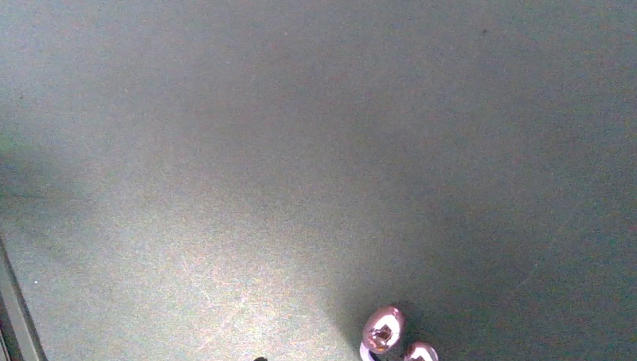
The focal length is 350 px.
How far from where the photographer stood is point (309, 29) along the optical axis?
187 millimetres

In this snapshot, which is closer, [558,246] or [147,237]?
[558,246]

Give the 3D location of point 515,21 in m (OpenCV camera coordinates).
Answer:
(0.090, -0.073, 0.157)

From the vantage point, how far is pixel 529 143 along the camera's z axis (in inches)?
5.62

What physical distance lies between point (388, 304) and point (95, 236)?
0.163 metres

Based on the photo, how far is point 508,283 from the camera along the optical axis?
0.434 feet

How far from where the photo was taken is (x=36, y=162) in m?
0.218

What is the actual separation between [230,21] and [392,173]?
133 millimetres

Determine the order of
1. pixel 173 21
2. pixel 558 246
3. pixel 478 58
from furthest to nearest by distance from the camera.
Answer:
pixel 173 21 → pixel 478 58 → pixel 558 246

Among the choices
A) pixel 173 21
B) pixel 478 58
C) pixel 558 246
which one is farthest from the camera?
pixel 173 21

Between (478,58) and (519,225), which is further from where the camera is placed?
(478,58)

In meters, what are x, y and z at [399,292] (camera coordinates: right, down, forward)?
(0.033, 0.046, 0.142)

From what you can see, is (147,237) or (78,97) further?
(78,97)

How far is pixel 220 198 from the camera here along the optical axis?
17.6cm

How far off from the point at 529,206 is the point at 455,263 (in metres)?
0.037

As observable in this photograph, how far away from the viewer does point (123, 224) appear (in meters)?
0.188

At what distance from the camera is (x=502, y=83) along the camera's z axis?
15.2 centimetres

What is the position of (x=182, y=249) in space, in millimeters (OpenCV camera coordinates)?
(-69, 35, 174)

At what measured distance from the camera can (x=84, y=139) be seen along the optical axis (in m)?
0.212

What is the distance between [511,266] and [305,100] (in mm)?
119

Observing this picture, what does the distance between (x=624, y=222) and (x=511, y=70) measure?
0.075m

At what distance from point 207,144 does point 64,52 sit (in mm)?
144

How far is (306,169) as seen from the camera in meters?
0.167
